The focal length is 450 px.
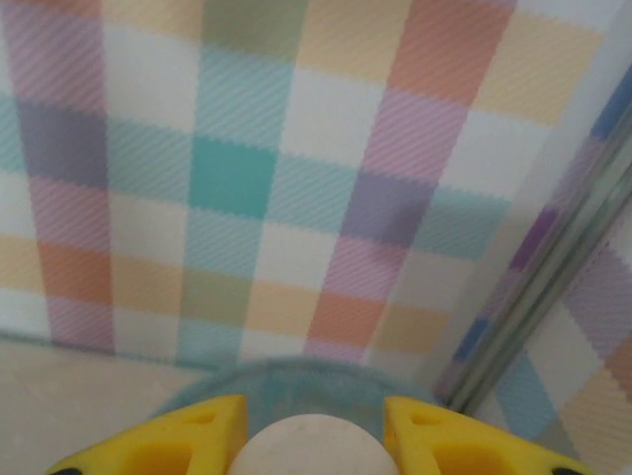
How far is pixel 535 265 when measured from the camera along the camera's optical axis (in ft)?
1.781

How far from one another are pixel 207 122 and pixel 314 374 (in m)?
0.271

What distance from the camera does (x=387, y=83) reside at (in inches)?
16.97

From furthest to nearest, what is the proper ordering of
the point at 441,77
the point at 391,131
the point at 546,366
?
1. the point at 546,366
2. the point at 391,131
3. the point at 441,77

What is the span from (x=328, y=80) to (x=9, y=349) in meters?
0.538

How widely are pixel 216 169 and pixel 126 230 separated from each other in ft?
0.453

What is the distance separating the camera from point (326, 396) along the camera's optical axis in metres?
0.338

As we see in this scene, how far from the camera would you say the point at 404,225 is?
52.1 centimetres

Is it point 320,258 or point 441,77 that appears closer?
point 441,77

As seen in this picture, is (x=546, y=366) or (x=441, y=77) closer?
(x=441, y=77)

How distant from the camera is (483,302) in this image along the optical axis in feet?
1.930

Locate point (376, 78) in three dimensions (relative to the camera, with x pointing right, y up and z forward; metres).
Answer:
(0.057, 0.149, 0.429)

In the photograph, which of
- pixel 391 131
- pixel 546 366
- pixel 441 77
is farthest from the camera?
pixel 546 366

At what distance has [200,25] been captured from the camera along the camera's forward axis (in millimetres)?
401

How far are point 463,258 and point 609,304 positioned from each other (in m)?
0.155

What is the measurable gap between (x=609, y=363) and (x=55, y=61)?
612mm

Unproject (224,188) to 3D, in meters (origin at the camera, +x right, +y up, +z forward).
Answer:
(-0.100, 0.053, 0.492)

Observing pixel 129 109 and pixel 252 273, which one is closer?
pixel 129 109

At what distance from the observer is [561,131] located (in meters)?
0.460

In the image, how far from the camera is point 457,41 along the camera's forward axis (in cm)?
41.2

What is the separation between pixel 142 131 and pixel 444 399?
0.575 metres

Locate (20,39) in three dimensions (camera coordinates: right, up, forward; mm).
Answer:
(-269, 180, 406)

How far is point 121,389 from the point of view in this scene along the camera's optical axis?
1.890 feet
